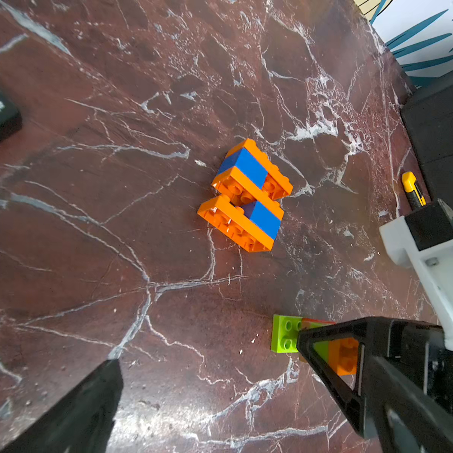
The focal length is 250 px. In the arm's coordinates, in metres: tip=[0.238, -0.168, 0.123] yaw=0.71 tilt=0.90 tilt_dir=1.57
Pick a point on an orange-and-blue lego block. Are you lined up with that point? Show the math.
Orange-and-blue lego block: at (246, 197)
Spot straight below the gripper: (143, 323)
Gap right in the image ≈ 0.075 m
Gap up in the image ≈ 0.095 m
Image right, in the arm's axes = (cos(yaw), sin(yaw)) = (cos(0.71), sin(0.71)) = (0.758, 0.652)
Image up, in the arm's axes = (-sin(yaw), cos(yaw)) = (-0.652, 0.758)
Move = gap right × image right + gap up × image up = 0.075 × (0.758, 0.652) + 0.095 × (-0.652, 0.758) = (-0.005, 0.121) m
Goal = tip + move = (0.238, -0.168) + (-0.005, 0.121) = (0.233, -0.047) m
Length of the move = √((-0.005)² + 0.121²) = 0.121 m
Lined up (within 0.02 m)? 0.121 ≥ 0.02, so no
